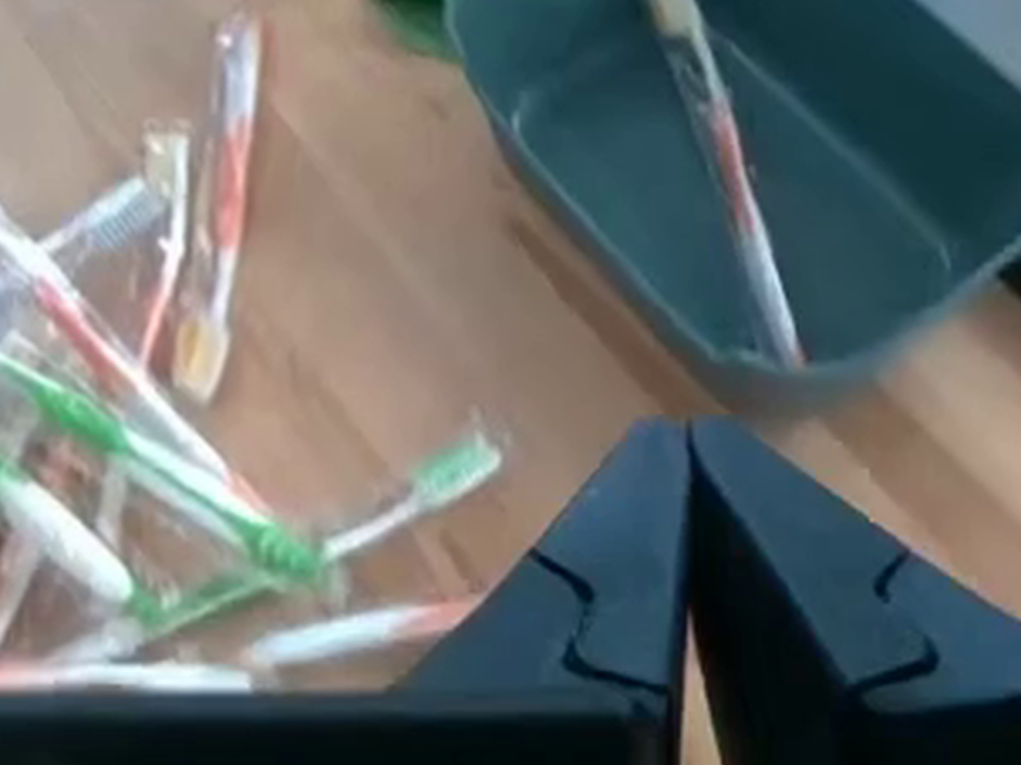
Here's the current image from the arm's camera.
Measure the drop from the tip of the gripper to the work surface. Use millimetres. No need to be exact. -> 265
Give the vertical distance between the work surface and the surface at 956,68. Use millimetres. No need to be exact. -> 70
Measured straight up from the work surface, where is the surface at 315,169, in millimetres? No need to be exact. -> 0
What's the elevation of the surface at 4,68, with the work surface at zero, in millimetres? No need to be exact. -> 0
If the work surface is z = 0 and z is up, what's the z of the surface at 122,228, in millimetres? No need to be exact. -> 20
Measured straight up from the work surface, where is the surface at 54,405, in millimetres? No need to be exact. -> 32
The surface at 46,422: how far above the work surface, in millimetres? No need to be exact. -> 28
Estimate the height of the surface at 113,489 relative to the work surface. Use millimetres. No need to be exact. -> 22
